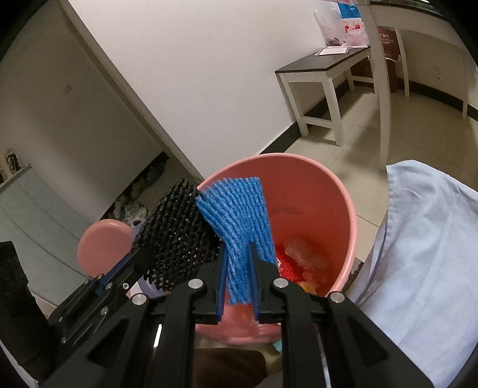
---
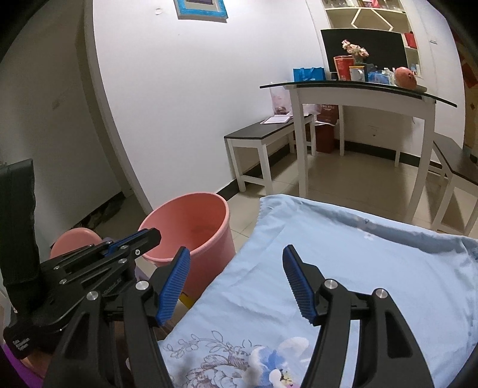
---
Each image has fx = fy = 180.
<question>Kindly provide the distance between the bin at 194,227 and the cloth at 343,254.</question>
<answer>approx. 39.0 centimeters</answer>
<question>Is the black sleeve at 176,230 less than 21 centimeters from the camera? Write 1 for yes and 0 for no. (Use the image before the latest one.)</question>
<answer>1</answer>
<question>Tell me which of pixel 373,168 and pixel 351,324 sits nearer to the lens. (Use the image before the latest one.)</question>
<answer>pixel 351,324</answer>
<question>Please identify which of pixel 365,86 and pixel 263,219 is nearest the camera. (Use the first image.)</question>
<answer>pixel 263,219</answer>
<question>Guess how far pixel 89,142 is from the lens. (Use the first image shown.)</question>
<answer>approx. 126.5 centimeters</answer>
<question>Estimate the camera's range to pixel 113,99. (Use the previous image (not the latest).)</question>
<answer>approx. 122.8 centimeters</answer>
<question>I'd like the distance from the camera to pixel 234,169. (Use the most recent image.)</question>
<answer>approx. 132.7 centimeters</answer>
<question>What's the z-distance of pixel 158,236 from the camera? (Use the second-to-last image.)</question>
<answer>approx. 14.1 centimeters</answer>
